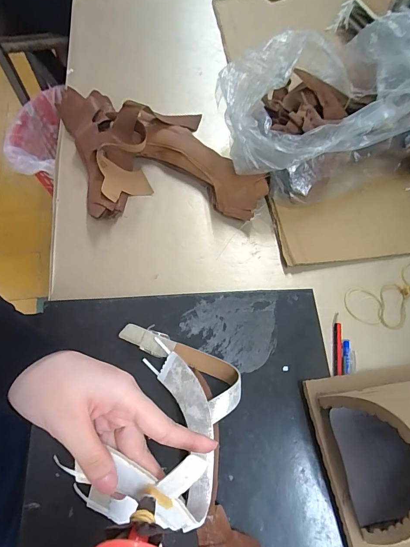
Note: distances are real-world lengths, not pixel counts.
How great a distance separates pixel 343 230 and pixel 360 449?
261 mm

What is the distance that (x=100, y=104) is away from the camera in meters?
0.514

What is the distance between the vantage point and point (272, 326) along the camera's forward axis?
347 millimetres

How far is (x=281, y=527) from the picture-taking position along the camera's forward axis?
257 millimetres

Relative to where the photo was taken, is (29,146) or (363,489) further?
(29,146)

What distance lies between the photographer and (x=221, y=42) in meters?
0.595

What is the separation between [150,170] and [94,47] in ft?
1.281

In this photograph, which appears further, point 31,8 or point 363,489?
point 31,8

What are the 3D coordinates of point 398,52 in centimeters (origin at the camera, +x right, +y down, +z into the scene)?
(22.1, -24.5, 42.8)

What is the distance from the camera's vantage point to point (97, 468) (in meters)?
0.188

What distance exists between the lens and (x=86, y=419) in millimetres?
191

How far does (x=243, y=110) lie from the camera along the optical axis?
41.9 centimetres

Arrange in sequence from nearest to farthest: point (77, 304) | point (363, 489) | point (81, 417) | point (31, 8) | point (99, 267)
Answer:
point (81, 417), point (363, 489), point (77, 304), point (99, 267), point (31, 8)

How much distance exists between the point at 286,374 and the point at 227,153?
0.322 metres

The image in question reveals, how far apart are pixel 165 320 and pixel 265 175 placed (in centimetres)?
22.3

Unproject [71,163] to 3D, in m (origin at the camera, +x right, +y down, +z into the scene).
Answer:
(-0.192, -0.151, 0.496)

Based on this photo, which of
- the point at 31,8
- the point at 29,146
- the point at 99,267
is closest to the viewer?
the point at 99,267

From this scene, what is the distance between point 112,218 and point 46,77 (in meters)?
0.980

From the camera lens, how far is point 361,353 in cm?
35.5

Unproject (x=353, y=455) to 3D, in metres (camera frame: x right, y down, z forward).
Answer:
(0.133, 0.165, 0.276)

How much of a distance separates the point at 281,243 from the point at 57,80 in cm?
109.1

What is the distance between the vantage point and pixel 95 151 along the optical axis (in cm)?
46.5

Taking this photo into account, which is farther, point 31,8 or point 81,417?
point 31,8
